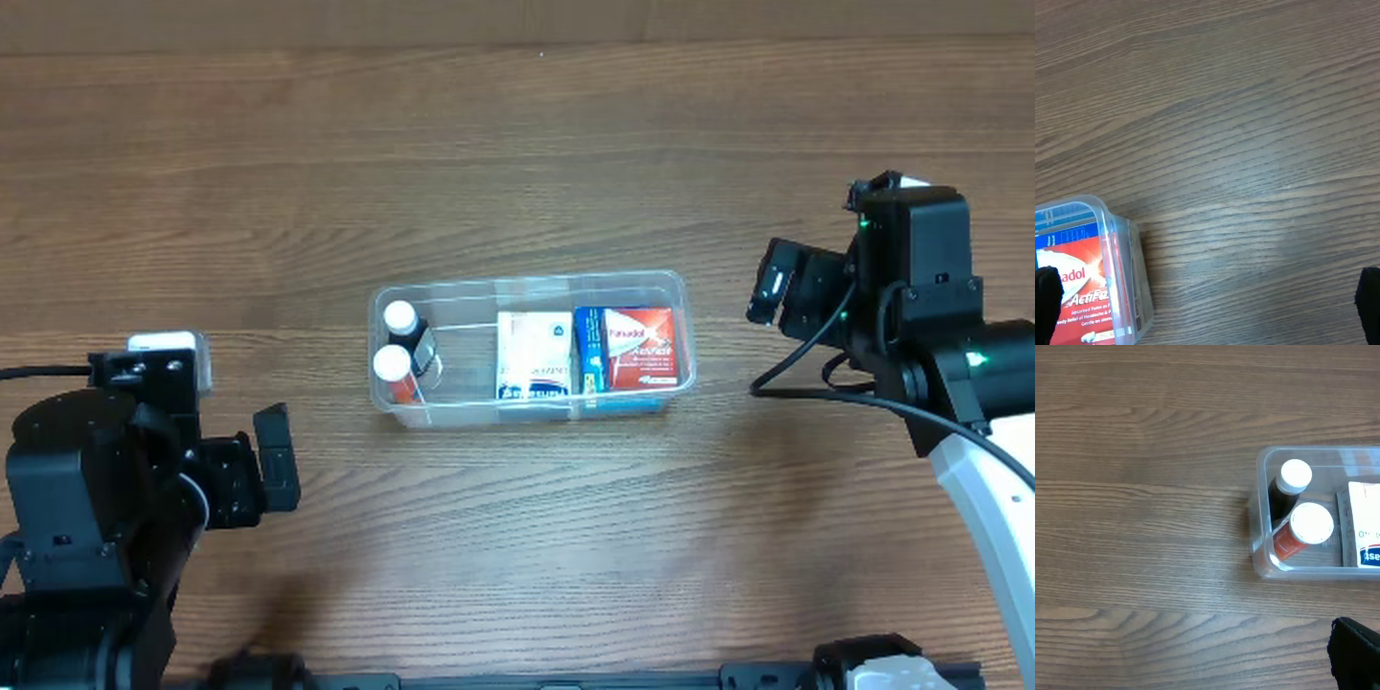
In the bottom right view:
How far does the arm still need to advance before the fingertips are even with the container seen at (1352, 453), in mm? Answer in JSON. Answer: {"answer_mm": 253}
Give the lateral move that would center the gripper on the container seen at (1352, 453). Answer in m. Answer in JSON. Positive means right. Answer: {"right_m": 0.182}
